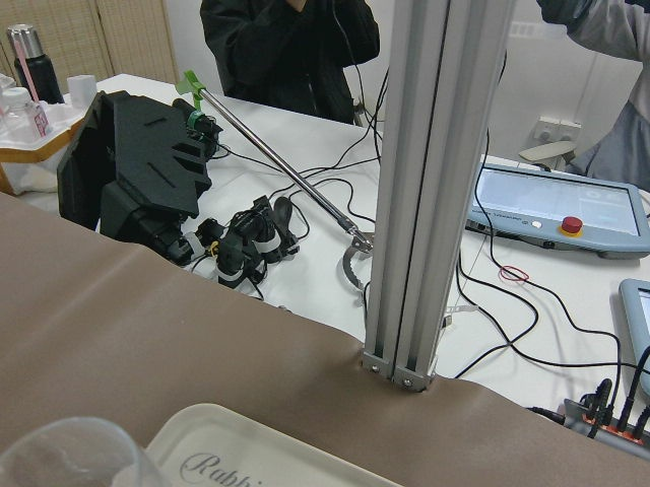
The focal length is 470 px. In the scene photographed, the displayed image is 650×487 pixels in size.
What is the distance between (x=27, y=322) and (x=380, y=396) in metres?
0.38

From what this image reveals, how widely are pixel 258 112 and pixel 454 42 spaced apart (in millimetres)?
1041

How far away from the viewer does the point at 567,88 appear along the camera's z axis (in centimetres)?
200.6

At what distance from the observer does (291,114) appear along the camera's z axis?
1235mm

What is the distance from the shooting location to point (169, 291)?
543 mm

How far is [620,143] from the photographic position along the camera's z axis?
43.50 inches

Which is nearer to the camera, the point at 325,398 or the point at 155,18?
the point at 325,398

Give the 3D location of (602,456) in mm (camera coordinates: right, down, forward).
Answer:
(230, 178, 389)

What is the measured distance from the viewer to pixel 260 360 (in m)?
0.47

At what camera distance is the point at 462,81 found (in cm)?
27.2

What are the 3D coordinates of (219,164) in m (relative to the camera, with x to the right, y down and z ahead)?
(-0.228, -0.165, 1.006)

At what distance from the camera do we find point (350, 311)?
2.174 ft

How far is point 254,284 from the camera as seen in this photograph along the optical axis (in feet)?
2.30

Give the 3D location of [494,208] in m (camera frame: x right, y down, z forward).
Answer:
(0.296, -0.059, 0.828)

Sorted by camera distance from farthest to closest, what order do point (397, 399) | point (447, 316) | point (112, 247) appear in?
point (447, 316)
point (112, 247)
point (397, 399)

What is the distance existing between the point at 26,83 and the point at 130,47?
4.492ft

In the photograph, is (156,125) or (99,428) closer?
(99,428)

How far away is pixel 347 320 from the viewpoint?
65.0cm

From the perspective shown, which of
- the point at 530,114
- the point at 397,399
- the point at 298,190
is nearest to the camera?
the point at 397,399

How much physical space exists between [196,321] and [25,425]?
0.17 m

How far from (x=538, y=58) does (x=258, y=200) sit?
177.6cm

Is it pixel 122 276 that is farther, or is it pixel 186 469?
pixel 122 276

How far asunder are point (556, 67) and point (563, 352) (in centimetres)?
175.9
